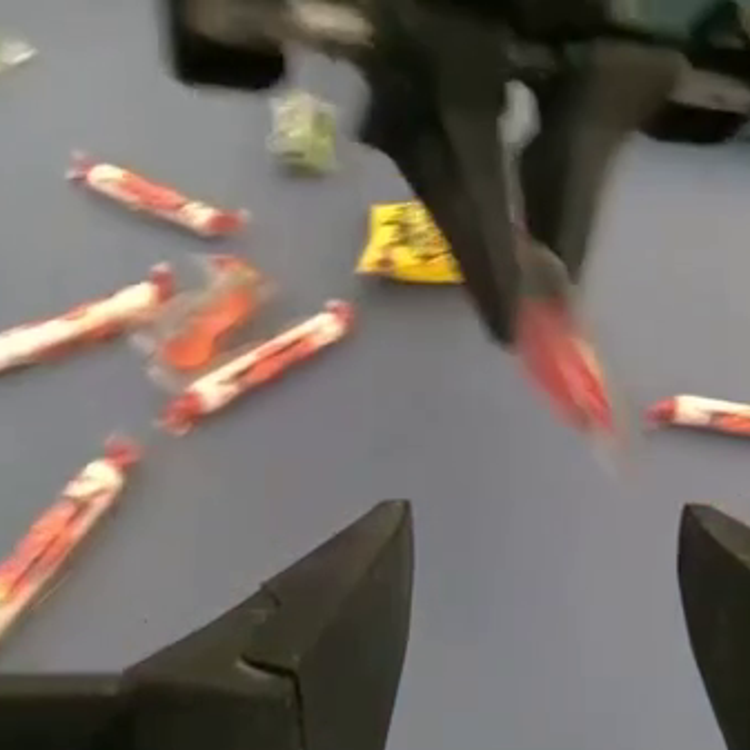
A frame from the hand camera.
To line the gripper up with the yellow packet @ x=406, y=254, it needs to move 4.5 cm left.
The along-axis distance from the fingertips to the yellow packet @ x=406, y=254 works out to 22.3 cm.
